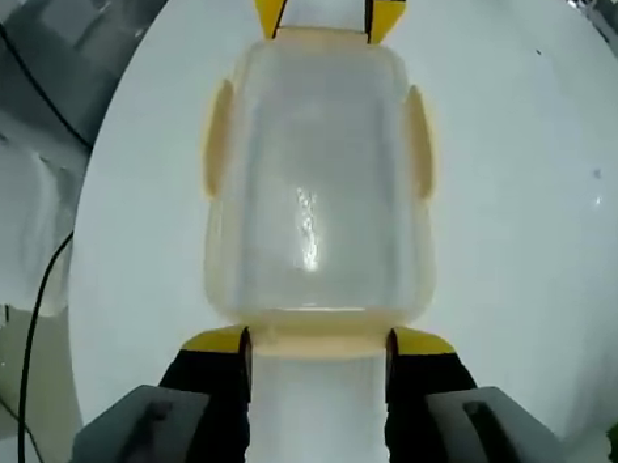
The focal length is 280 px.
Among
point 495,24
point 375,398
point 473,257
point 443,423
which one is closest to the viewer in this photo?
point 443,423

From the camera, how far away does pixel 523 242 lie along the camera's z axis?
0.192 metres

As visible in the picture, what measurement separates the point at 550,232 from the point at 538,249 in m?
0.027

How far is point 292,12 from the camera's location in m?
0.250

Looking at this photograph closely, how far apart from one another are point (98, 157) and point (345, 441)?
0.333m

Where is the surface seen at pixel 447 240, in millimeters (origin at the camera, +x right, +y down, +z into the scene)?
(105, 8, 194)

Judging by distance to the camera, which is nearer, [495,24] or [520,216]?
[520,216]

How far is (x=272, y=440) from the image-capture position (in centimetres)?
16.4

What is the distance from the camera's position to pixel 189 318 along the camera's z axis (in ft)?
0.602

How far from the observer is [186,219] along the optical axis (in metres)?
0.199

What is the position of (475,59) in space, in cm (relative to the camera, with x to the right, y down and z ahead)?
(19.9, -19.9, 23.7)

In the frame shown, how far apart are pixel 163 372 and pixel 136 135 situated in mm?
211

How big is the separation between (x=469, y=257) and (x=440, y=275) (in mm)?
30

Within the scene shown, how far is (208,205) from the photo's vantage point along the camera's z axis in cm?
20.1

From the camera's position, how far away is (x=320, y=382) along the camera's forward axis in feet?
0.571

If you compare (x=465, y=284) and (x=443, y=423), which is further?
(x=465, y=284)

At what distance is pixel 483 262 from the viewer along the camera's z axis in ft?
0.622

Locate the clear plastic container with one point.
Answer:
[316, 196]
